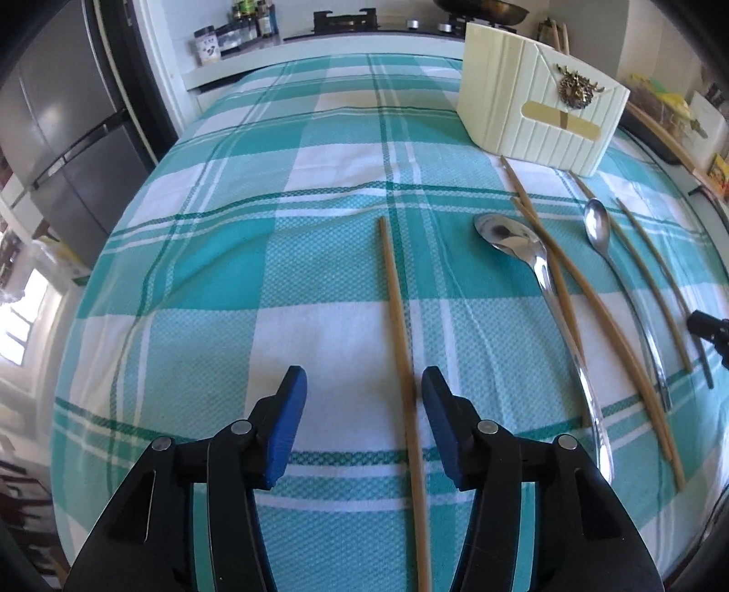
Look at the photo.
Question: Identify whichever of the lone chopstick @ (396, 310) and the cream holder @ (524, 105) lies farther from the camera.
Answer: The cream holder

Question: Depth estimate for the bench @ (227, 255), please.
Answer: 16.9 centimetres

Question: how far the surface at (197, 100) from the bench @ (227, 255)
Answer: 66.6 centimetres

Question: Quick one: depth of the surface at (582, 184)?
Answer: 20.3 centimetres

Question: Between the lone chopstick @ (396, 310) and the surface at (582, 184), how far is it?
Answer: 24.8 centimetres

Question: Report the depth value at the surface at (501, 232).
Answer: 16.4 centimetres

